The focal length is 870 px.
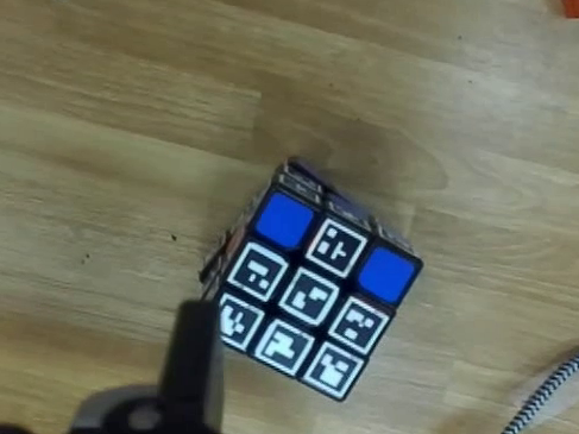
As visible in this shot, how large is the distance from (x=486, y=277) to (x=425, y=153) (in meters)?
0.056

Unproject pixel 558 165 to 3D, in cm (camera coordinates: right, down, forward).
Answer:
(10.3, -2.0, 33.4)

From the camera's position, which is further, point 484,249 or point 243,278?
point 484,249

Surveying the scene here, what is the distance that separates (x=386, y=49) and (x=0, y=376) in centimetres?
20.0

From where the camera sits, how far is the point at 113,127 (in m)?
0.330

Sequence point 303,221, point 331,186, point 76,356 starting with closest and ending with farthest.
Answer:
1. point 303,221
2. point 331,186
3. point 76,356

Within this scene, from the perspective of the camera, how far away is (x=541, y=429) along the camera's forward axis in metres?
0.359

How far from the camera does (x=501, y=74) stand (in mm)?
327

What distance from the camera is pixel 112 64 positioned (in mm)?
325

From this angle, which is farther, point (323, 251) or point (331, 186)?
point (331, 186)

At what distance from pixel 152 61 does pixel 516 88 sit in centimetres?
13.6

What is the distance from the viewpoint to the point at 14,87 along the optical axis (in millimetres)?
327

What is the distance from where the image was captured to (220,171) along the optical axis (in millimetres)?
334

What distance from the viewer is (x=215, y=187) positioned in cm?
33.6

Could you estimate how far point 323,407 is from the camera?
356 millimetres

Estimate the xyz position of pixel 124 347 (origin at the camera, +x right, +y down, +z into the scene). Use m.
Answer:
(-0.066, 0.053, 0.350)

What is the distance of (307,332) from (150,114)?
0.343ft

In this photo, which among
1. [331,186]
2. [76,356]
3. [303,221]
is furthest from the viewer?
[76,356]

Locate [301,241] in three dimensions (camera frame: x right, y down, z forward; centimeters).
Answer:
(0.4, 0.8, 28.1)

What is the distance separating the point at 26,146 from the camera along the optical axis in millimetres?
331

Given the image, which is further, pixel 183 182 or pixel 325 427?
pixel 325 427
